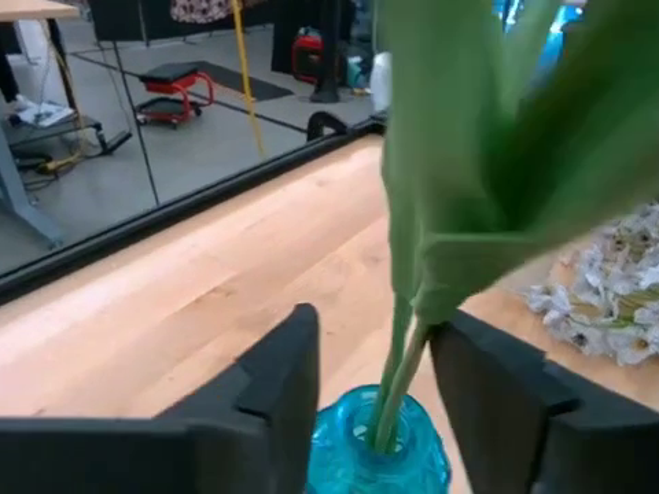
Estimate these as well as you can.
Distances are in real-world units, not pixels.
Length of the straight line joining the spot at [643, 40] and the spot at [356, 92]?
Roughly 406cm in a straight line.
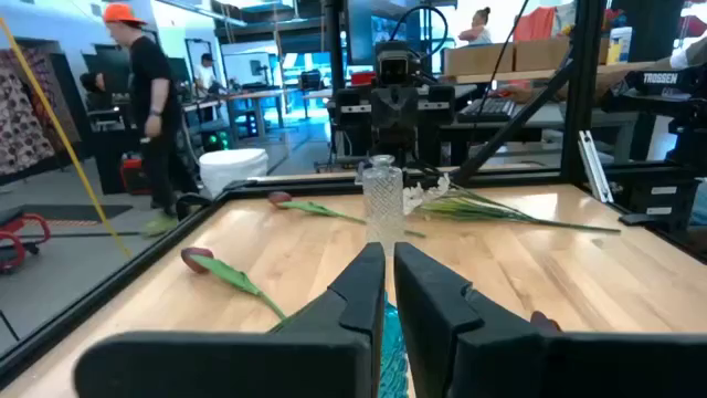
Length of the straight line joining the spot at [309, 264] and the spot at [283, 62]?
Roughly 537cm in a straight line.
